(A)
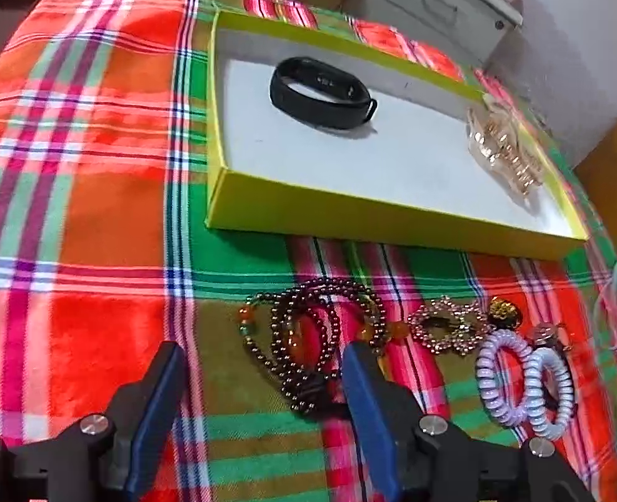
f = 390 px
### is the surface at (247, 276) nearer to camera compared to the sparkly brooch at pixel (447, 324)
yes

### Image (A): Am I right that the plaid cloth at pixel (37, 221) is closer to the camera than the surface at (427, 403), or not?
yes

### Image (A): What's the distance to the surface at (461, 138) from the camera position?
About 294 mm from the camera.

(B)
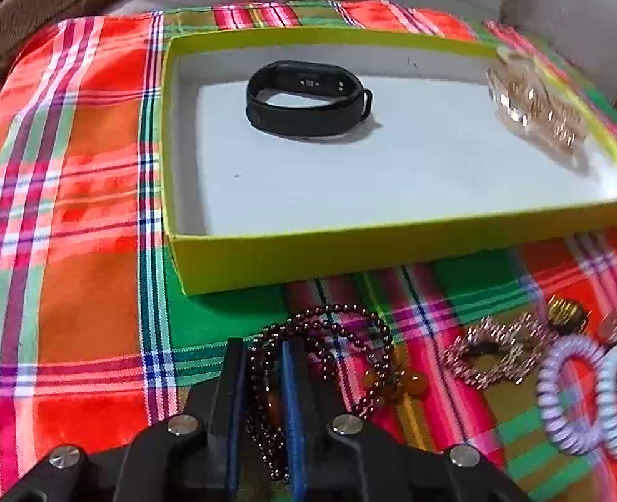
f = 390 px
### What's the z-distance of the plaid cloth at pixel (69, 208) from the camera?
The depth is 147 mm.

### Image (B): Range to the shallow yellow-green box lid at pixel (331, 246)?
Close to 127 mm.

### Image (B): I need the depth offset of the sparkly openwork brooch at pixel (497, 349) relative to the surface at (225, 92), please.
Looks like -69 mm.

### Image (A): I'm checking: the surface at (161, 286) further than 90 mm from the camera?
yes

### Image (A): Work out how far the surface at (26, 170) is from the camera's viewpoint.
Maybe 130 mm.

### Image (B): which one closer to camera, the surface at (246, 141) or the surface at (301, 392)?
The surface at (301, 392), it seems.

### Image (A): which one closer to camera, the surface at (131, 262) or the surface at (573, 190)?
That's the surface at (131, 262).

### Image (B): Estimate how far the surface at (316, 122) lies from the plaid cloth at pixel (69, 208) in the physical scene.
124 mm or so.

